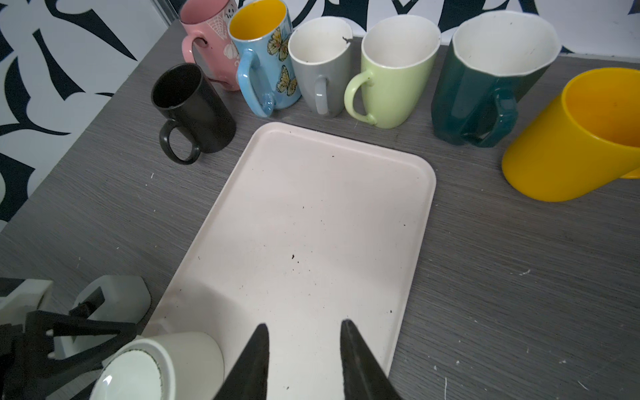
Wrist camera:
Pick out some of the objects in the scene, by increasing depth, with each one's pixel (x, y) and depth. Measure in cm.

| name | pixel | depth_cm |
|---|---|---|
| dark teal mug | [493, 59] | 22.4 |
| light green mug | [398, 53] | 27.4 |
| white tray | [309, 231] | 29.1 |
| gray mug | [320, 50] | 30.1 |
| pink mug | [205, 22] | 31.3 |
| blue butterfly mug | [261, 30] | 33.5 |
| black mug | [183, 94] | 35.1 |

